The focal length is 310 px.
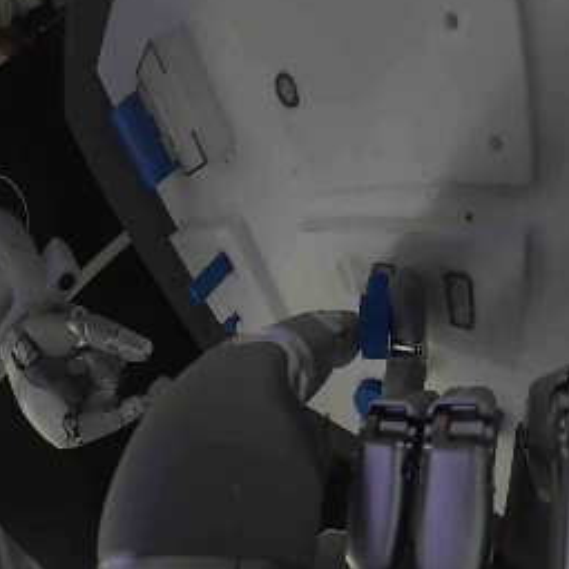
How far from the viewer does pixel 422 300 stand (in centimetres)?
12.0

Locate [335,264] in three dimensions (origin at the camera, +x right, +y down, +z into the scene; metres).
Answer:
(0.027, -0.009, 0.160)

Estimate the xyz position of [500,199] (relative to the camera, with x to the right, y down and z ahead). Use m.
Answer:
(0.072, -0.027, 0.086)

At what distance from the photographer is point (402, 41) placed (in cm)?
7.9

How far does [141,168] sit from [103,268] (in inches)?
46.57

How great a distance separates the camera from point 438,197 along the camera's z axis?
106mm

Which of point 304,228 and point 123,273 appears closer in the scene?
point 304,228

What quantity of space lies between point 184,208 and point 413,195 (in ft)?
0.781

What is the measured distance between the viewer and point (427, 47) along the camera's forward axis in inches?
2.94

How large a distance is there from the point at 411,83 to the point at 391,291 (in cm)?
6.7

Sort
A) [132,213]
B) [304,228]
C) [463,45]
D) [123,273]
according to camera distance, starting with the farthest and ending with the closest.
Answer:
[123,273], [132,213], [304,228], [463,45]

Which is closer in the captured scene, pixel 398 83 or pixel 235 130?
pixel 398 83

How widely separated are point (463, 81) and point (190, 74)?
14.5 centimetres

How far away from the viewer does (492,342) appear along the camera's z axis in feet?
0.347

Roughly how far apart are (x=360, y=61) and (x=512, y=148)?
53mm

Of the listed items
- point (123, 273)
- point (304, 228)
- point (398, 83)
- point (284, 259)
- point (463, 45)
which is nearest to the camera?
point (463, 45)

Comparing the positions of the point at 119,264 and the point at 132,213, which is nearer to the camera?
the point at 132,213

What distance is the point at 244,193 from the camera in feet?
0.673

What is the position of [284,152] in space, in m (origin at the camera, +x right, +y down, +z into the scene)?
(-0.001, -0.051, 0.145)

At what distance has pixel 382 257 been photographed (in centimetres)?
13.3

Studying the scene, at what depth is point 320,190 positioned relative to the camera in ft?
0.462

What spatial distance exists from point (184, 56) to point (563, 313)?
0.687 feet

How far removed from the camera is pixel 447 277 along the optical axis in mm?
110
